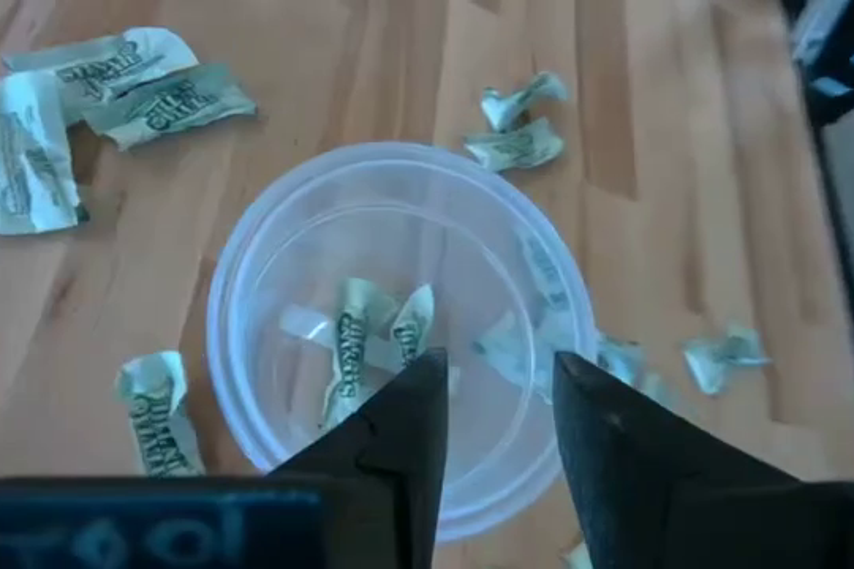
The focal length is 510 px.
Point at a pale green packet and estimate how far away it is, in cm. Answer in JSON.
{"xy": [195, 97], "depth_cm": 21.7}
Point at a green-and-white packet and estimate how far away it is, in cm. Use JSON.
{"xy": [152, 376], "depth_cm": 17.9}
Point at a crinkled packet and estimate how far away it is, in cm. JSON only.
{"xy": [100, 65], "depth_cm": 20.6}
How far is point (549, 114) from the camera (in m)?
0.305
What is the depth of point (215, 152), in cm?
21.7
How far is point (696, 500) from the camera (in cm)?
5.8
